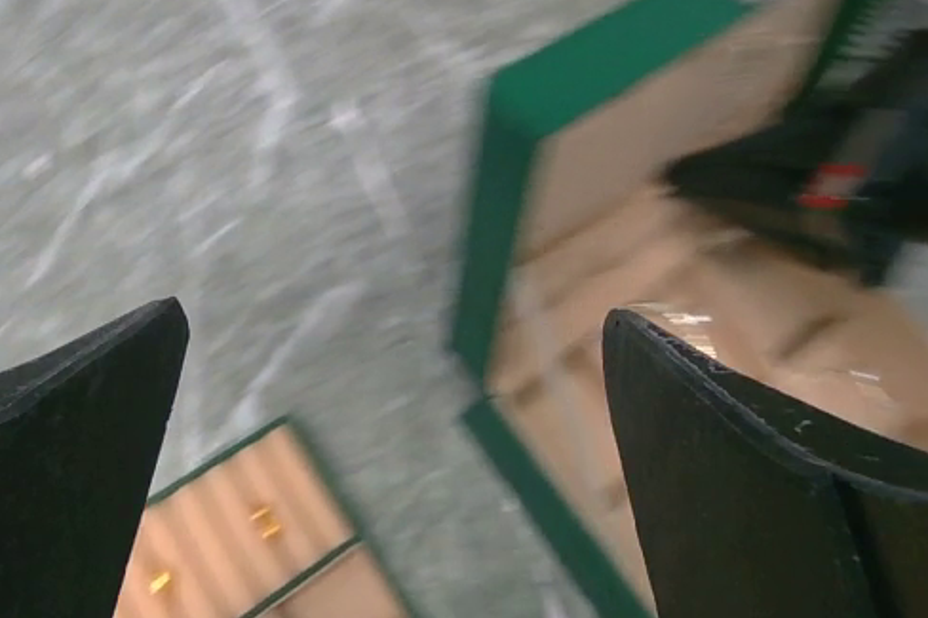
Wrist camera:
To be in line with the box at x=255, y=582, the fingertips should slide 6.7 cm to the left.
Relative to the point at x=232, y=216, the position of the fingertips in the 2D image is lower.
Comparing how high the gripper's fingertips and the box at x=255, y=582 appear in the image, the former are higher.
